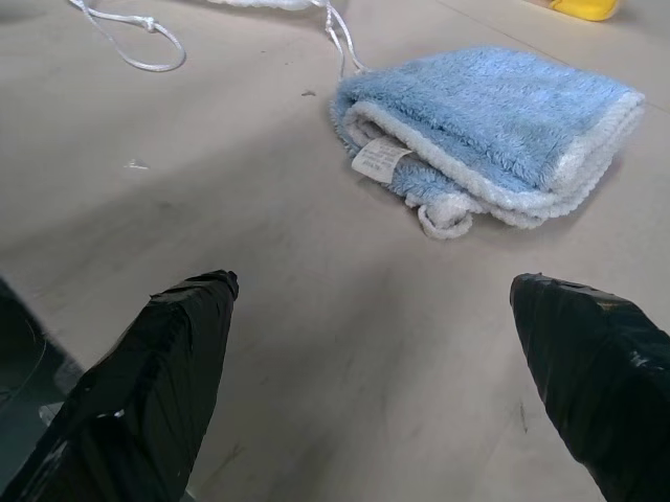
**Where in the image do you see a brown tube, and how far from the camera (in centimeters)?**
Can't see any brown tube

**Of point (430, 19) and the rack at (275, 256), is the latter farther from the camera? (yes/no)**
No rack visible

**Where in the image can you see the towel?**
(492, 131)

